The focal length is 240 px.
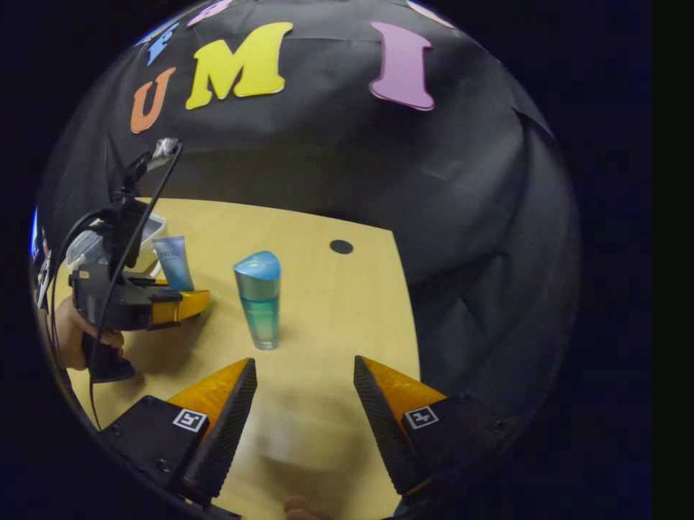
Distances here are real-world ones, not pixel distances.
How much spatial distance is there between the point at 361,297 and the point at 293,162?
0.444 metres

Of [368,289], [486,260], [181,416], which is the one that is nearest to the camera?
[181,416]

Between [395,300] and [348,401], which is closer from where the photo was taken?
[348,401]

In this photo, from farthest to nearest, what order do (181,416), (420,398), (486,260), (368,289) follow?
(486,260)
(368,289)
(420,398)
(181,416)

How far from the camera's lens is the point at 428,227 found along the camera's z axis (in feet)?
2.316

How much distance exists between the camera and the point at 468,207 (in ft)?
2.137

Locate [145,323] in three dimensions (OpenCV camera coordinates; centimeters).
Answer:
(-17.8, 6.1, 14.9)

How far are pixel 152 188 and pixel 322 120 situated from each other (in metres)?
0.608

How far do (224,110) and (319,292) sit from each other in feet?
2.044

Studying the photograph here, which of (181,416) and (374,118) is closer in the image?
(181,416)

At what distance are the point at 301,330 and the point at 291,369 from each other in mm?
75

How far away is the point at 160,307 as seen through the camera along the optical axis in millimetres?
175

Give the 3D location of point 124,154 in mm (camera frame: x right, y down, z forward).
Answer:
(-700, -447, 449)

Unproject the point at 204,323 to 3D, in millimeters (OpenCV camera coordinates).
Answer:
(-213, 108, 303)

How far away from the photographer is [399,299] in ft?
1.455

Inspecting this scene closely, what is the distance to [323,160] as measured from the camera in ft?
1.926

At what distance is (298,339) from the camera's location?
32.6 cm

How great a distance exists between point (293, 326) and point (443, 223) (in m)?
0.575

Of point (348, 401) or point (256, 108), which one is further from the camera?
point (256, 108)

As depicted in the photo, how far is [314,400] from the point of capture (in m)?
0.252

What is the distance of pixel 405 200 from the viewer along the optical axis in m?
0.653

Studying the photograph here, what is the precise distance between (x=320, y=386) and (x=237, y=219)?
51.2cm

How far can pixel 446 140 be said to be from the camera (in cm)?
52.8
